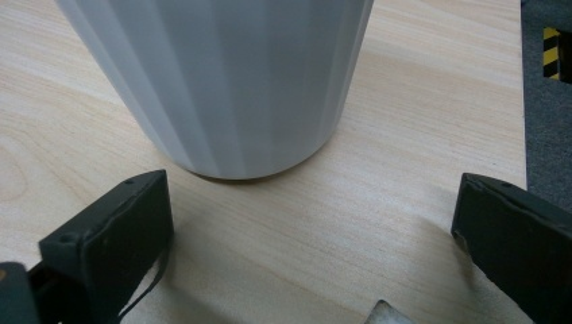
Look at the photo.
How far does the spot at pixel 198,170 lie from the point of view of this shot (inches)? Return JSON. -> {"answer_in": 3.9}
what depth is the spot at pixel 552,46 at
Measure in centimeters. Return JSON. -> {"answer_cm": 105.5}
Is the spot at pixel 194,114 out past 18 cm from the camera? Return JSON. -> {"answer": false}
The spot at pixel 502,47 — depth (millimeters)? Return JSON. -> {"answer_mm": 153}
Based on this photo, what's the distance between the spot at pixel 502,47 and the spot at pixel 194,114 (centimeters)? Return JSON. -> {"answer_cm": 16.6}
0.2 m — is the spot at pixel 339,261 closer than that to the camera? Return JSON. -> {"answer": true}
